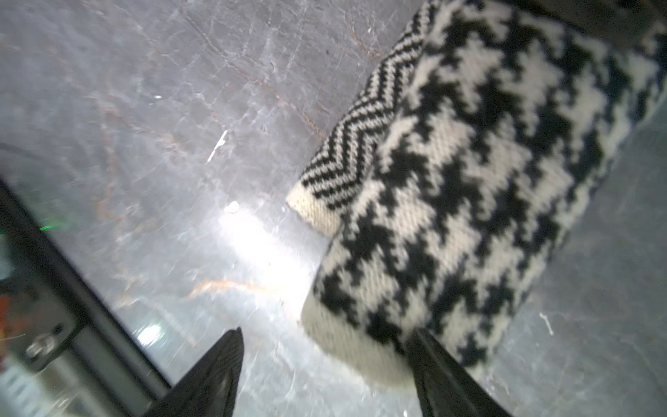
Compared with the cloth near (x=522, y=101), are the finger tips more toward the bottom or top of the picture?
bottom
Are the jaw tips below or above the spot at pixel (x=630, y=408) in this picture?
above
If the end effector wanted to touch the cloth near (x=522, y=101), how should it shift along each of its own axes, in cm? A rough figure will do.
8cm to the right, 8cm up and 4cm forward
